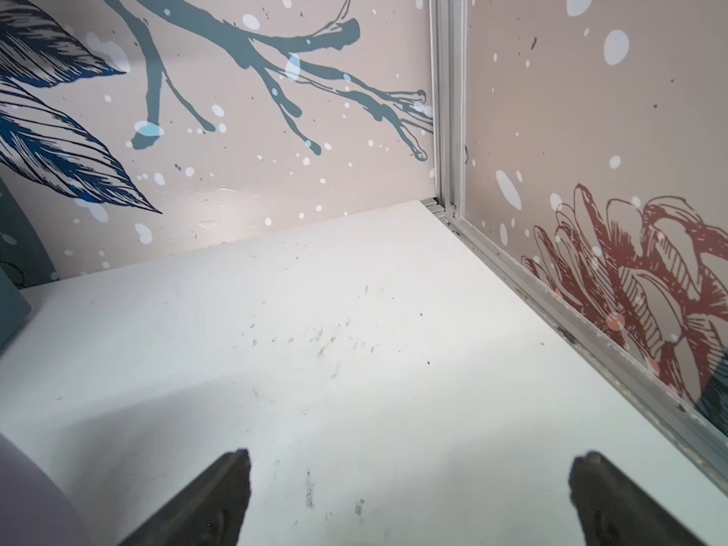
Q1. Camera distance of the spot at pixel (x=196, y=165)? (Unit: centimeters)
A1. 51.8 centimeters.

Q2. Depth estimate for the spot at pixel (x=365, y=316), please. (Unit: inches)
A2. 13.2 inches.

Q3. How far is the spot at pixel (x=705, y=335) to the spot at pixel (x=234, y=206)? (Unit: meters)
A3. 0.577 meters.

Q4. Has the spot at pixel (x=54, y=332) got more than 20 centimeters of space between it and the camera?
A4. Yep.

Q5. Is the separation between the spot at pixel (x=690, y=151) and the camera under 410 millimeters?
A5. Yep.

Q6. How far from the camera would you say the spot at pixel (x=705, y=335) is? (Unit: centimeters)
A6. 24.4 centimeters.

